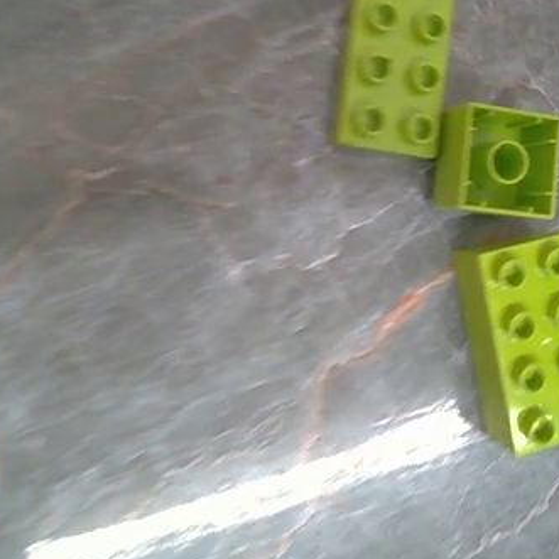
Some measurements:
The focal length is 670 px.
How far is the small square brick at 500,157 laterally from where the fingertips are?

I'd say 0.059 metres to the right.

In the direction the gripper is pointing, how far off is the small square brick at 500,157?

0.120 metres ahead.

